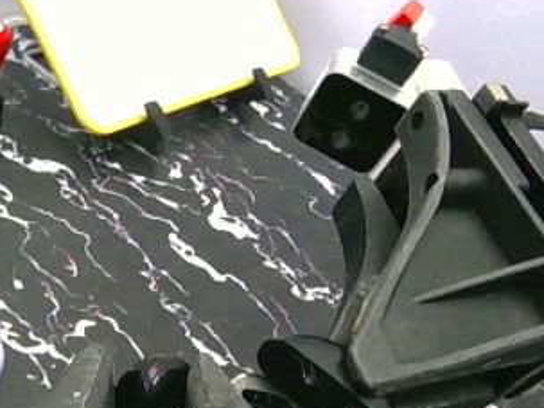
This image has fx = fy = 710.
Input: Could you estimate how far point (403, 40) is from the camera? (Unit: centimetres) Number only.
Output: 30.9
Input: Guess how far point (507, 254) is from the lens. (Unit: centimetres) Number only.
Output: 24.4
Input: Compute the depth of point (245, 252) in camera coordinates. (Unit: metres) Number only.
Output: 0.505
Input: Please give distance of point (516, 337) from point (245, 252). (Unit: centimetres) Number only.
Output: 30.6
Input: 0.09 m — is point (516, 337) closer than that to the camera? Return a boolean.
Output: False
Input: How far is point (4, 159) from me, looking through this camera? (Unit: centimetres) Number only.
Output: 48.5
